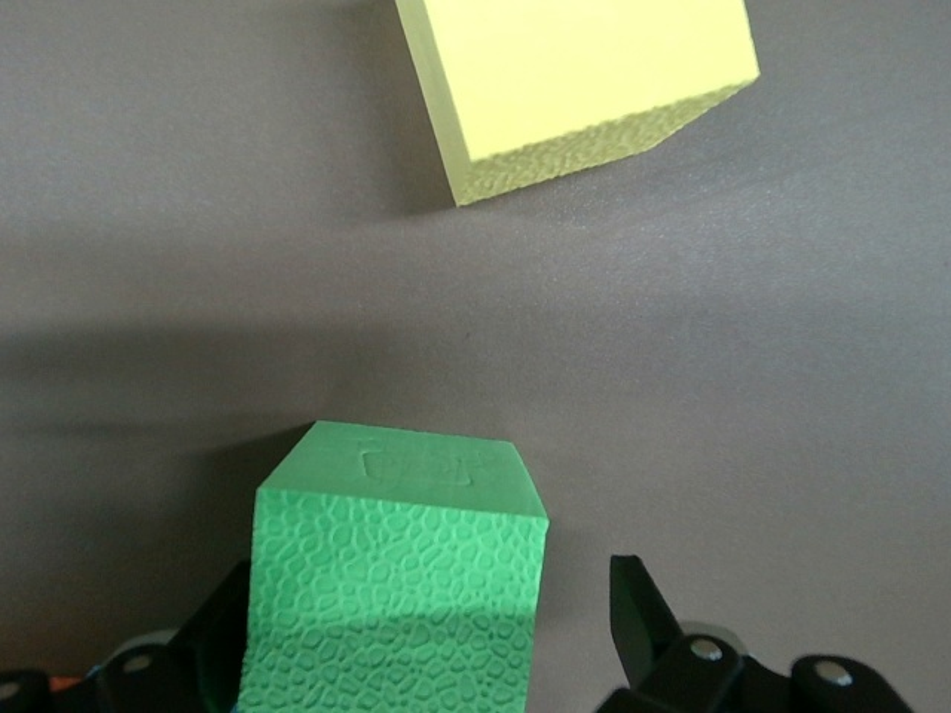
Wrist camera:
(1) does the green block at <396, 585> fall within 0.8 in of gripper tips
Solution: no
